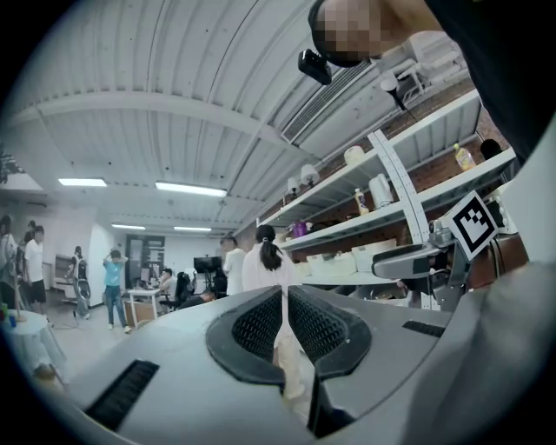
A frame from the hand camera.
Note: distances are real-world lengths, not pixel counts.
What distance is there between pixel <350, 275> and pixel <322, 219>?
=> ~106 cm
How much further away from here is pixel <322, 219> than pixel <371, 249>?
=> ~104 cm
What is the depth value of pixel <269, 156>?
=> ~212 cm
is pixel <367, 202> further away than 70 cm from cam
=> yep
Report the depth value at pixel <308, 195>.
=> ~131 cm
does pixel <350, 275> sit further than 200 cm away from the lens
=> nope
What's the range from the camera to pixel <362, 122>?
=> ~120 cm
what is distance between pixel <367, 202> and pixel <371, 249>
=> ~74 cm
